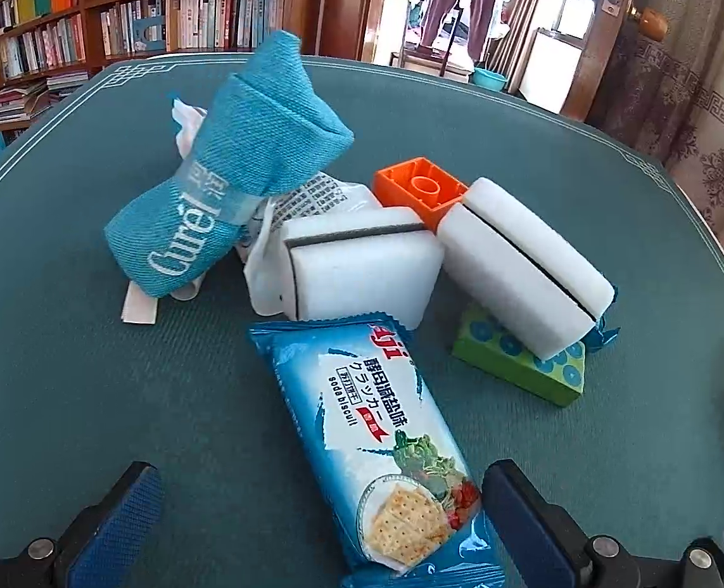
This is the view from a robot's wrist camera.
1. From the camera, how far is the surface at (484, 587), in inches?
about 3.4 in
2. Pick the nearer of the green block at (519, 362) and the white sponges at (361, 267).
the white sponges
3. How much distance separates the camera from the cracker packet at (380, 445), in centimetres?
about 10.4 cm
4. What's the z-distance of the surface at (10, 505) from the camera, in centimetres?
about 8.1 cm
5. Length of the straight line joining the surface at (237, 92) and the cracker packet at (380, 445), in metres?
about 0.110 m
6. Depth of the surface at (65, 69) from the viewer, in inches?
about 40.7 in
